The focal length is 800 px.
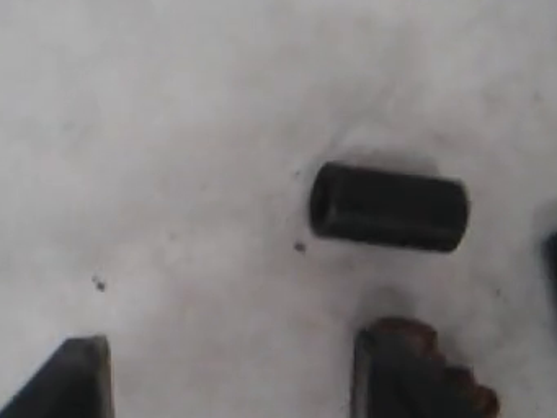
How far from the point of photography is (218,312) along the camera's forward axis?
7.50 inches

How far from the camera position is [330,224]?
18.6cm

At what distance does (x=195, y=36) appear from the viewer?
184mm

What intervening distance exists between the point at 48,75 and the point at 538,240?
0.127m

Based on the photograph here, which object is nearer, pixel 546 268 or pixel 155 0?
pixel 155 0

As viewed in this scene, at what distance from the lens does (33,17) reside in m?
0.174

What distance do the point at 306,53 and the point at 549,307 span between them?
0.090 meters

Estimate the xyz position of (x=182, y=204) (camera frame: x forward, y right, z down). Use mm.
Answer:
(186, -23, -1)

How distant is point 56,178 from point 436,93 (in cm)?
9.4

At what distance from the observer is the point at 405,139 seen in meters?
0.199

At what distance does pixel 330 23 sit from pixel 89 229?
0.075 m

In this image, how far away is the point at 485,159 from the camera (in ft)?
0.671

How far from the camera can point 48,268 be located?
18.0cm

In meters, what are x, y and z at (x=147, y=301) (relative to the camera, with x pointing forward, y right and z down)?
(0.186, -0.031, 0.022)

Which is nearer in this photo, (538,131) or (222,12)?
(222,12)

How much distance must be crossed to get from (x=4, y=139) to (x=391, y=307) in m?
0.101

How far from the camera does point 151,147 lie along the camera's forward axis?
0.601ft

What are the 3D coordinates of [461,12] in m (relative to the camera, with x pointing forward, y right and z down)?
(0.200, 0.045, -0.049)

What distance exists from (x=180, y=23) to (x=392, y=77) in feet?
0.175

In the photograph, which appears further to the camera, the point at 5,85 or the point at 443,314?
the point at 443,314

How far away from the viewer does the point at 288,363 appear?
0.196 metres
